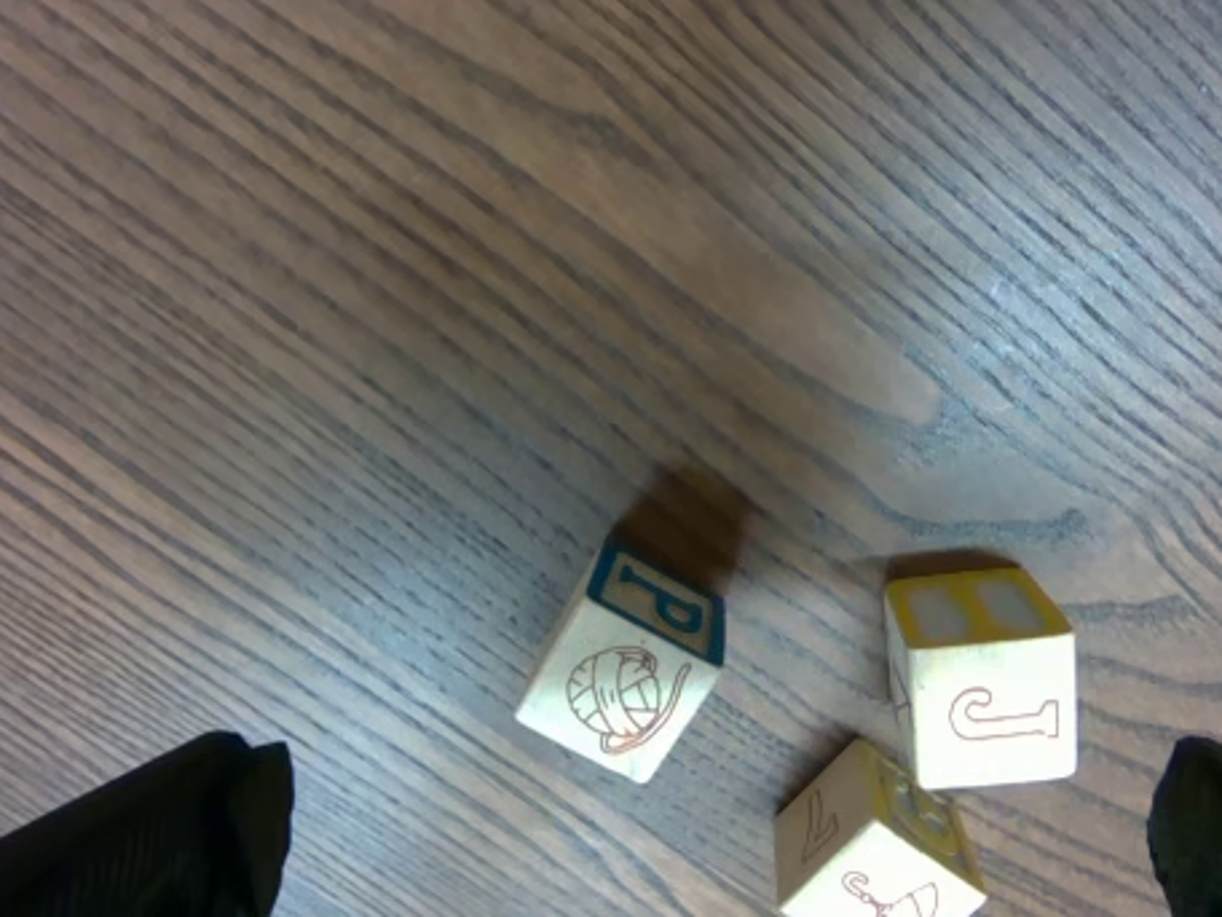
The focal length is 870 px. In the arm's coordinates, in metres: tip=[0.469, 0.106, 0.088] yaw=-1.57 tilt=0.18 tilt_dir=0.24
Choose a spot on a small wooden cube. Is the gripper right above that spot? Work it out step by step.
Small wooden cube: pixel (979, 628)
Spot straight below the gripper: (701, 516)
Offset right in the picture ≈ 0.053 m
Offset up in the picture ≈ -0.012 m
Picture right, in the arm's axes = (cos(yaw), sin(yaw)) = (cos(-1.57), sin(-1.57)) = (0.001, -1.000)
Picture up, in the arm's axes = (-sin(yaw), cos(yaw)) = (1.000, 0.001)
Move = offset right × picture right + offset up × picture up = 0.053 × (0.001, -1.000) + (-0.012) × (1.000, 0.001) = (-0.012, -0.053) m
Goal = tip + move = (0.469, 0.106) + (-0.012, -0.053) = (0.457, 0.053) m
Length of the move = √((-0.012)² + (-0.053)²) = 0.054 m
Lined up (within 0.02 m)? 0.054 ≥ 0.02, so no
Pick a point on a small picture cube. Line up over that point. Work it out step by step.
Small picture cube: pixel (625, 674)
Spot straight below the gripper: (701, 516)
Offset right in the picture ≈ -0.013 m
Offset up in the picture ≈ -0.021 m
Picture right, in the arm's axes = (cos(yaw), sin(yaw)) = (cos(-1.57), sin(-1.57)) = (0.001, -1.000)
Picture up, in the arm's axes = (-sin(yaw), cos(yaw)) = (1.000, 0.001)
Move = offset right × picture right + offset up × picture up = -0.013 × (0.001, -1.000) + (-0.021) × (1.000, 0.001) = (-0.021, 0.013) m
Goal = tip + move = (0.469, 0.106) + (-0.021, 0.013) = (0.448, 0.119) m
Length of the move = √((-0.021)² + 0.013²) = 0.025 m
Already lined up (within 0.02 m)? 0.025 ≥ 0.02, so no
